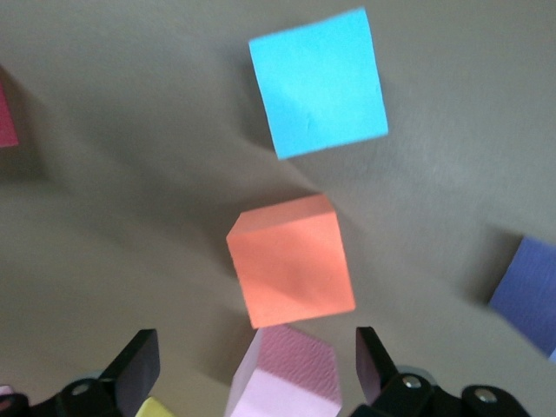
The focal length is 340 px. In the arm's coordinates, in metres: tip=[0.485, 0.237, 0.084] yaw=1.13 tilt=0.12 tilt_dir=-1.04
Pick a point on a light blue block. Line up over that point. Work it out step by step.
Light blue block: pixel (315, 69)
Where the gripper would land: (263, 304)
Error right in the picture ≈ 0.027 m
Error up in the picture ≈ 0.126 m
Picture right, in the arm's axes = (cos(yaw), sin(yaw)) = (cos(1.13), sin(1.13)) = (0.427, 0.904)
Picture up, in the arm's axes = (-sin(yaw), cos(yaw)) = (-0.904, 0.427)
Move = error right × picture right + error up × picture up = 0.027 × (0.427, 0.904) + 0.126 × (-0.904, 0.427) = (-0.102, 0.078) m
New position = tip + move = (0.485, 0.237) + (-0.102, 0.078) = (0.383, 0.315) m
Distance to move = √((-0.102)² + 0.078²) = 0.128 m
Lined up to begin with (within 0.02 m)? 0.128 ≥ 0.02, so no
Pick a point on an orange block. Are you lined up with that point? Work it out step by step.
Orange block: pixel (287, 248)
Where the gripper would land: (263, 304)
Error right in the picture ≈ 0.014 m
Error up in the picture ≈ 0.034 m
Picture right, in the arm's axes = (cos(yaw), sin(yaw)) = (cos(1.13), sin(1.13)) = (0.427, 0.904)
Picture up, in the arm's axes = (-sin(yaw), cos(yaw)) = (-0.904, 0.427)
Move = error right × picture right + error up × picture up = 0.014 × (0.427, 0.904) + 0.034 × (-0.904, 0.427) = (-0.025, 0.027) m
New position = tip + move = (0.485, 0.237) + (-0.025, 0.027) = (0.460, 0.264) m
Distance to move = √((-0.025)² + 0.027²) = 0.037 m
Lined up (within 0.02 m)? 0.037 ≥ 0.02, so no
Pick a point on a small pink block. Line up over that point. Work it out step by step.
Small pink block: pixel (9, 138)
Where the gripper would land: (263, 304)
Error right in the picture ≈ -0.184 m
Error up in the picture ≈ 0.094 m
Picture right, in the arm's axes = (cos(yaw), sin(yaw)) = (cos(1.13), sin(1.13)) = (0.427, 0.904)
Picture up, in the arm's axes = (-sin(yaw), cos(yaw)) = (-0.904, 0.427)
Move = error right × picture right + error up × picture up = -0.184 × (0.427, 0.904) + 0.094 × (-0.904, 0.427) = (-0.164, -0.126) m
New position = tip + move = (0.485, 0.237) + (-0.164, -0.126) = (0.321, 0.111) m
Distance to move = √((-0.164)² + (-0.126)²) = 0.207 m
Lined up to begin with (within 0.02 m)? 0.207 ≥ 0.02, so no
